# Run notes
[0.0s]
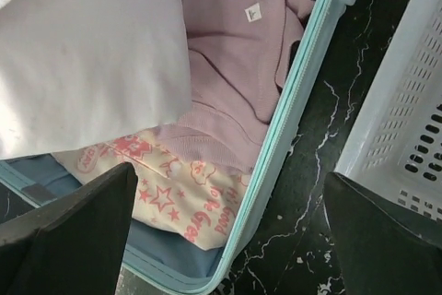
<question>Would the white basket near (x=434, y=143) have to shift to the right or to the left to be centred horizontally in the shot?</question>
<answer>left</answer>
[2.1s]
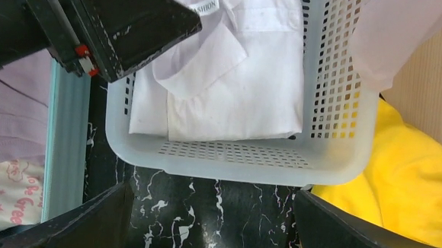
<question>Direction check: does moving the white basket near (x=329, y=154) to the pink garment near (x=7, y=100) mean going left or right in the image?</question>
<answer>left</answer>
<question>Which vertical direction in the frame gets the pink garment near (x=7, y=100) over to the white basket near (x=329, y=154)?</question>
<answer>down</answer>
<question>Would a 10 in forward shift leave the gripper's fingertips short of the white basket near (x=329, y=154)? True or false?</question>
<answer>false</answer>
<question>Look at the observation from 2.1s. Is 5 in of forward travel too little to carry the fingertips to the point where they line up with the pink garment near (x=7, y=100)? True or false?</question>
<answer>true</answer>
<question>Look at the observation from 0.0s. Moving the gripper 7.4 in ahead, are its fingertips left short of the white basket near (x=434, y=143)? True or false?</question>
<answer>false</answer>
